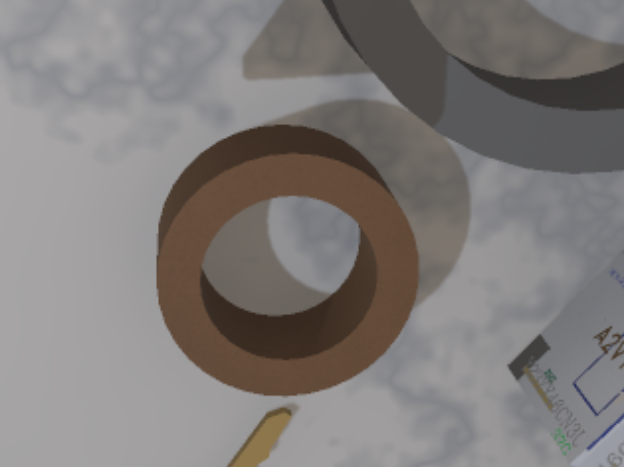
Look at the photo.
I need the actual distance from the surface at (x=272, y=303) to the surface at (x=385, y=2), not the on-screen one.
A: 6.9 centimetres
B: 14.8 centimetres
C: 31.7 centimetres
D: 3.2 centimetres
A

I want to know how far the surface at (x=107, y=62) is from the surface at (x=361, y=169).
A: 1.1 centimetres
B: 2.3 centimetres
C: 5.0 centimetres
C

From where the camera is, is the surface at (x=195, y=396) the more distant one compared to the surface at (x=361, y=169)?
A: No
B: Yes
B

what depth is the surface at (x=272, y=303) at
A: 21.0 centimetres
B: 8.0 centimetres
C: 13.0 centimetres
A

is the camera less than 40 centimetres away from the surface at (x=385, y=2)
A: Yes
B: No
A

